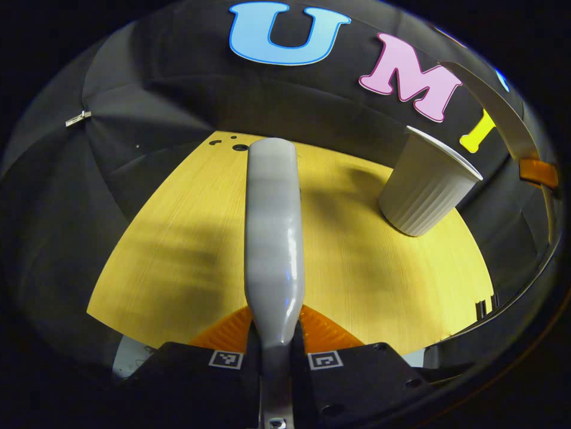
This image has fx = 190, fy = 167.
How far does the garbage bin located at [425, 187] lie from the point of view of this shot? 0.340 meters
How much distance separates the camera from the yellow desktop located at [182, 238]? 0.296 meters
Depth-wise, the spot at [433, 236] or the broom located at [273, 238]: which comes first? the broom located at [273, 238]
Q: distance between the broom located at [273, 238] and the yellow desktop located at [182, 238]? 0.258 meters
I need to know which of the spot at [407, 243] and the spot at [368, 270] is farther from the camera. the spot at [407, 243]
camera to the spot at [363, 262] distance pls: 0.340 meters
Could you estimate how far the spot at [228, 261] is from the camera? 0.288 meters
